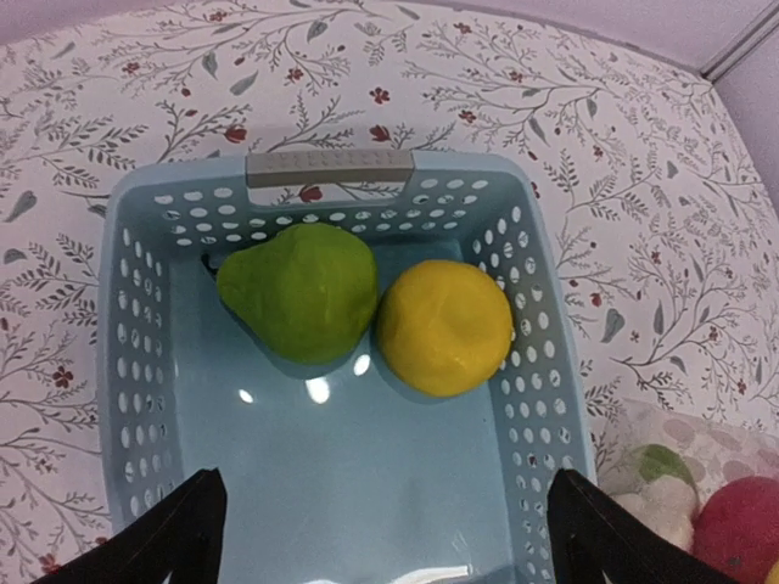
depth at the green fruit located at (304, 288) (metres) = 0.183
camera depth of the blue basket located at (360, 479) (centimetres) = 22.3
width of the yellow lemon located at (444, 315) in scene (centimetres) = 6.8
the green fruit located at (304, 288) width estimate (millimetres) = 68
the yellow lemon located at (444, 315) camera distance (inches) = 7.9
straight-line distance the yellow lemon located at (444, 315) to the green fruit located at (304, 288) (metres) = 0.069
